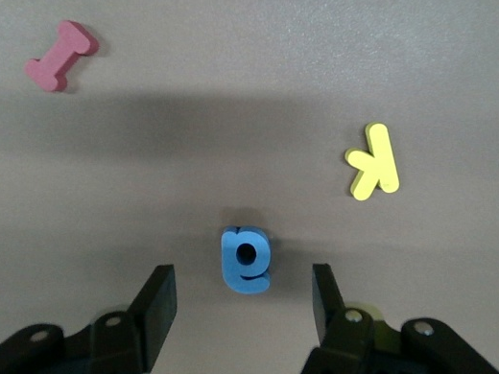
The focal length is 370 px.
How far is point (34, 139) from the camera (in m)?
0.18
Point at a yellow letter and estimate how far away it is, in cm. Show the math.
Pixel: (373, 163)
Opposite edges: (349, 165), (393, 156)
Span in the image = sqrt((393 - 349)^2 + (165 - 156)^2) = 45 px
Actual span: about 2.0 cm
Depth = focal length * actual span / span in the image = 370 * 2.0 / 45 = 16.4 cm
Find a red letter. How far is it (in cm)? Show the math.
Pixel: (59, 56)
Opposite edges: (37, 84), (85, 29)
Span in the image = sqrt((85 - 37)^2 + (84 - 29)^2) = 73 px
Actual span: about 3.3 cm
Depth = focal length * actual span / span in the image = 370 * 3.3 / 73 = 16.7 cm
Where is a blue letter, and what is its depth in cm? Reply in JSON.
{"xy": [246, 259], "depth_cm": 18.5}
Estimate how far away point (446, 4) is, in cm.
16.4
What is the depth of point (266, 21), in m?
0.17
